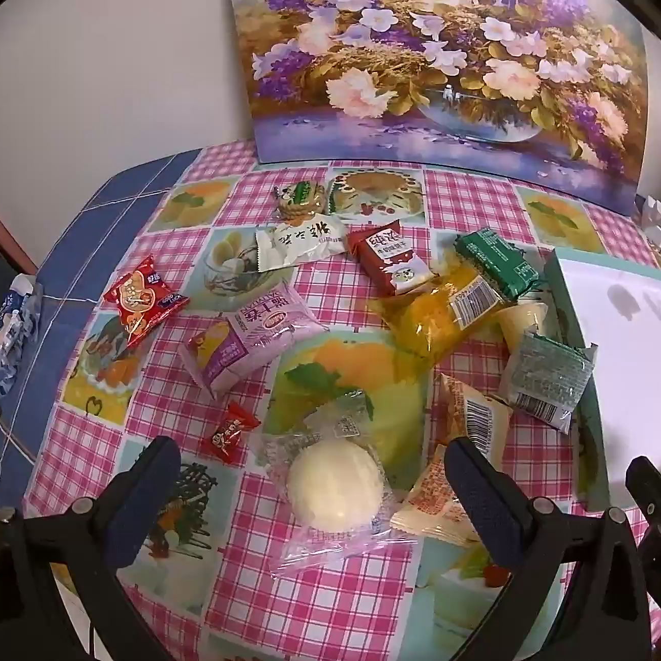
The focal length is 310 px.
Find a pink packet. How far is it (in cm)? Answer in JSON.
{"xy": [248, 338], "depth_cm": 21.2}
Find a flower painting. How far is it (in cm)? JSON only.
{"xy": [477, 106], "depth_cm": 25.4}
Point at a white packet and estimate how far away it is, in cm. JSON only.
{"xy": [324, 467], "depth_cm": 16.2}
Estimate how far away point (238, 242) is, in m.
0.317
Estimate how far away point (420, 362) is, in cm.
21.8
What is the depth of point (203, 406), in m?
0.233
